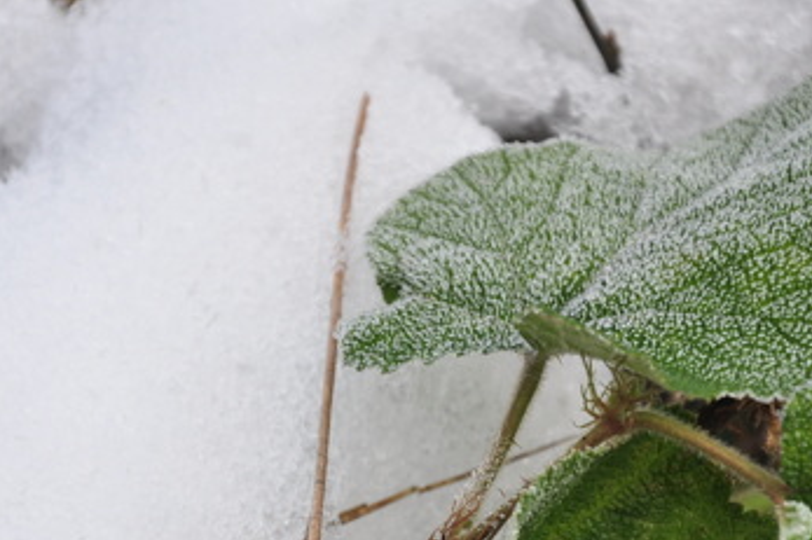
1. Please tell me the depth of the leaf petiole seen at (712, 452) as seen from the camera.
183 mm
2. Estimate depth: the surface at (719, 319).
182 mm
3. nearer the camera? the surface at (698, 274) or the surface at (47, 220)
The surface at (698, 274)
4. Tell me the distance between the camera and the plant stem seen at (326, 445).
206 mm
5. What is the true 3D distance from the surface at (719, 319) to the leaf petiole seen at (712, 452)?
13 mm
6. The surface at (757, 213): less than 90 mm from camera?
No
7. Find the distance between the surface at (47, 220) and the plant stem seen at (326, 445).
43 mm
